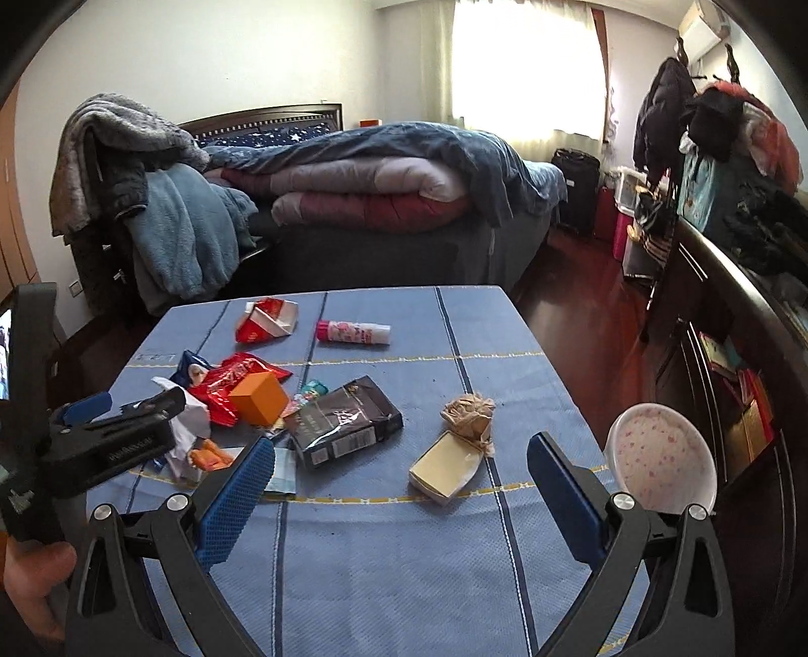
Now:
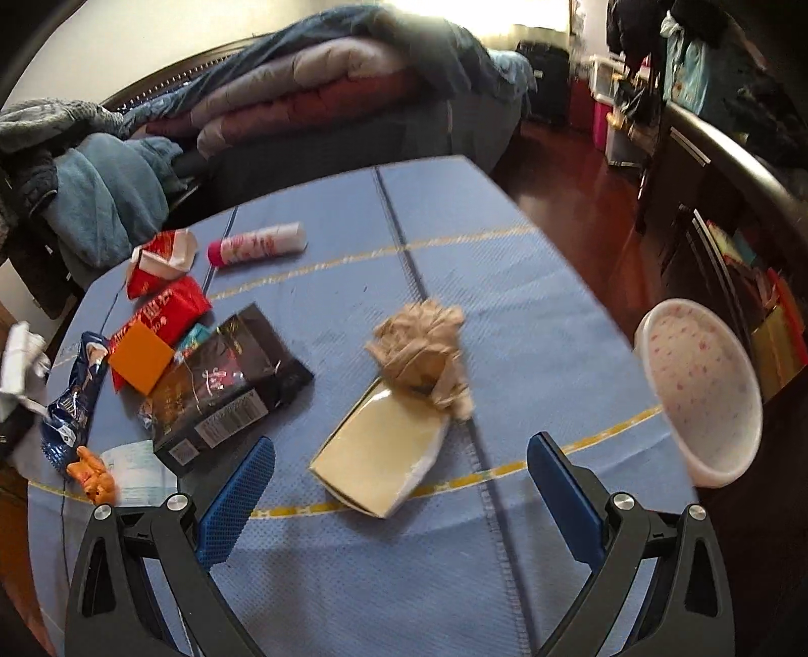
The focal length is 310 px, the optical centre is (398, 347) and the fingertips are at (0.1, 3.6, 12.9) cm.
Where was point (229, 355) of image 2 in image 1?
[353, 404]
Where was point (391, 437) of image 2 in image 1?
[454, 460]
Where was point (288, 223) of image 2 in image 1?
[382, 324]
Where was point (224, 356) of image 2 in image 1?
[349, 404]
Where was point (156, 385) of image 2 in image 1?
[282, 413]
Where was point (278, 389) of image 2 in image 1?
[384, 430]
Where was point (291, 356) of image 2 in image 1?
[397, 411]
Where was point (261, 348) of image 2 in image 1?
[375, 404]
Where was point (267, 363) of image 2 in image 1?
[381, 413]
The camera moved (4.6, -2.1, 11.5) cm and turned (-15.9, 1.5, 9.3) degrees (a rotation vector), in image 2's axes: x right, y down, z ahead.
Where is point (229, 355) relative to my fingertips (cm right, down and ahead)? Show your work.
Match in image 1: (353, 404)
Lens distortion: too large to triangulate
Estimated depth ≈ 14.2 cm
Right of the camera ≈ -8.7 cm
Down from the camera ≈ 0.4 cm
Offset = (right, down, depth) - fingertips = (-8.7, 0.4, 14.2) - (0.1, 3.6, 12.9) = (-8.8, -3.2, 1.3) cm
Is that point where the fingertips would close? no
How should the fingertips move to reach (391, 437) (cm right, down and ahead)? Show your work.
Match in image 1: (454, 460)
Lens distortion: too large to triangulate
Estimated depth ≈ 11.7 cm
Right of the camera = (x - centre x) × depth / focal length = (391 - 398) × 11.7 / 310 = -0.3 cm
Down from the camera = (y - centre y) × depth / focal length = (437 - 347) × 11.7 / 310 = 3.4 cm
Offset = (right, down, depth) - fingertips = (-0.3, 3.4, 11.7) - (0.1, 3.6, 12.9) = (-0.4, -0.2, -1.2) cm
Is that point where the fingertips would close? yes
